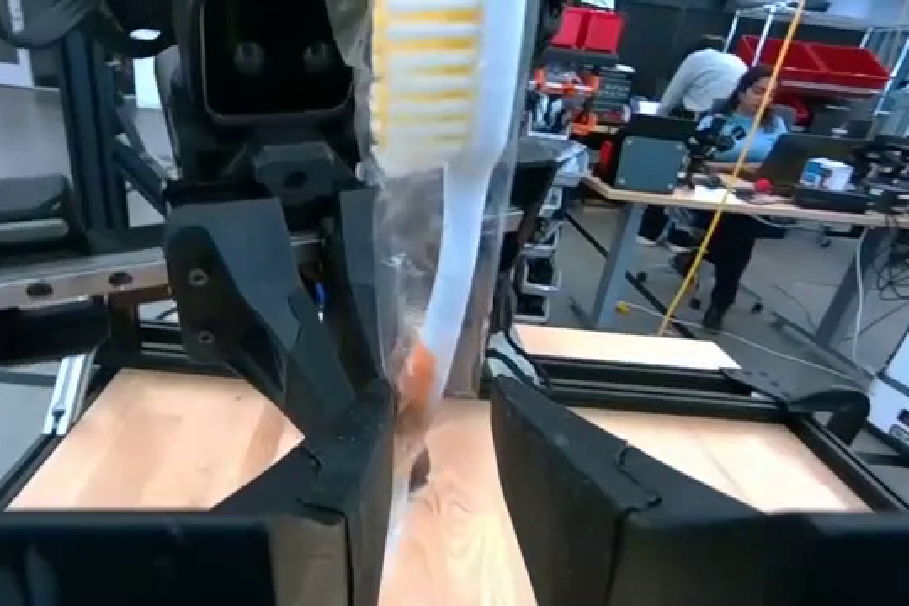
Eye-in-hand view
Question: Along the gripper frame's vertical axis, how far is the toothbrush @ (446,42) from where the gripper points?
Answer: Up 6.5 centimeters.

